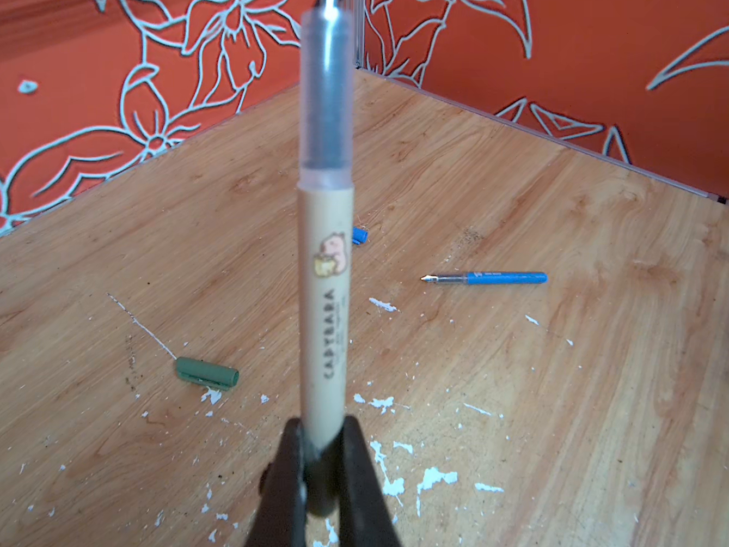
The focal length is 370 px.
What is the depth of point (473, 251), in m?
0.408
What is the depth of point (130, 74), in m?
0.527
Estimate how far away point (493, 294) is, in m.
0.369
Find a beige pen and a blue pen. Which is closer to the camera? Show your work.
Beige pen: pixel (326, 56), depth ≈ 6.4 cm
Blue pen: pixel (475, 277), depth ≈ 37.5 cm
Compare the depths: 6.4 < 37.5
Closer to the camera: beige pen
